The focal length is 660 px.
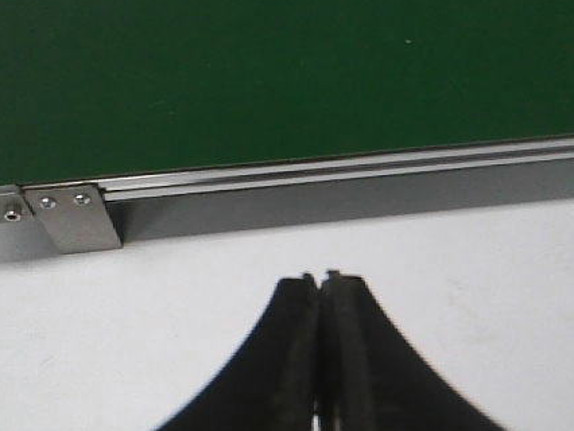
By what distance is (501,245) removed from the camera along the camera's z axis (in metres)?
0.381

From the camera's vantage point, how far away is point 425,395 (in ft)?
0.255

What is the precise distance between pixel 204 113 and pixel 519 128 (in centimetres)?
16.3

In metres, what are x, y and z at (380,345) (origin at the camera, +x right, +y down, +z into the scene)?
(0.013, 0.018, 0.092)

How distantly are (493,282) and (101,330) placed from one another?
0.704 ft

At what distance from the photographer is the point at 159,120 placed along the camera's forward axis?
0.337 meters

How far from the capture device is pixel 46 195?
323 mm

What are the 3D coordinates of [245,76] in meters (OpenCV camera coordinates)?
(-0.022, -0.075, 0.351)

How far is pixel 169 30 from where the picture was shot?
36.6cm

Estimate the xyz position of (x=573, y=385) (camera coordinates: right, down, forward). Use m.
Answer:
(0.148, 0.088, 0.344)

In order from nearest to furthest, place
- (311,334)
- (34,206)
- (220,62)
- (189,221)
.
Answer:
(311,334) → (34,206) → (220,62) → (189,221)

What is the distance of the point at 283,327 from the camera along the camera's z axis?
0.327ft

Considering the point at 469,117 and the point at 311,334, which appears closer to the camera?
the point at 311,334

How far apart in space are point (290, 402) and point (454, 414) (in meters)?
0.018

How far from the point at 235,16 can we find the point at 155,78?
0.061 meters

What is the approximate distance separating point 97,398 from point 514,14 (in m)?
0.308

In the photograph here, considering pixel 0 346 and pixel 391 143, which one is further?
pixel 0 346

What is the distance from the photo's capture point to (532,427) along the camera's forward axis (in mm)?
335

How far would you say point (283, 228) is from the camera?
387 mm

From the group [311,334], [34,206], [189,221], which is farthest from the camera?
[189,221]

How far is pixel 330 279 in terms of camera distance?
0.123 meters

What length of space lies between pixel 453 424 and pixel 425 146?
0.269 metres

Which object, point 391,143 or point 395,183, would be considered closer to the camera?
point 391,143
